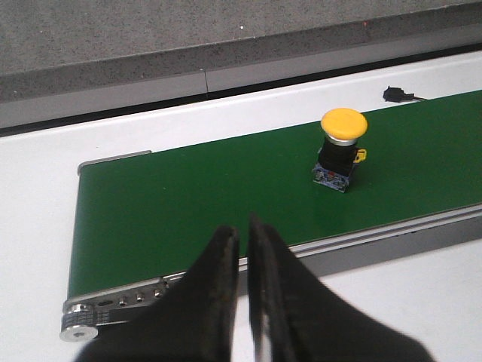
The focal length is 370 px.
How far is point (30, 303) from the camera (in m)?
0.36
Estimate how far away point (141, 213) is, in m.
0.35
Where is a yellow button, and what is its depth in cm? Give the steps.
Pixel: (343, 124)
Endpoints: (321, 124), (367, 124)
Size in the image = 367 − 321 = 46 px
True size ≈ 3.7 cm
Distance = focal length × true size / size in the image = 370 × 3.7 / 46 = 29.8 cm
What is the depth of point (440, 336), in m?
0.33
